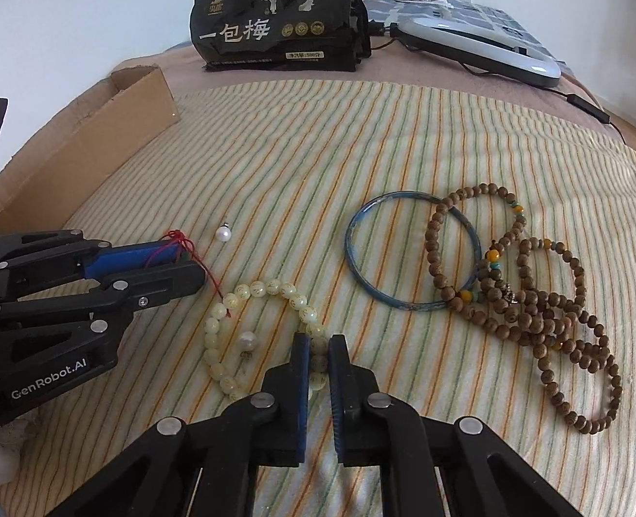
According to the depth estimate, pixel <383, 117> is 21.0 centimeters from the camera.
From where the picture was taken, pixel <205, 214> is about 17.3 centimeters away.
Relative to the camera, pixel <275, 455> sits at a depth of 6.1 centimeters.
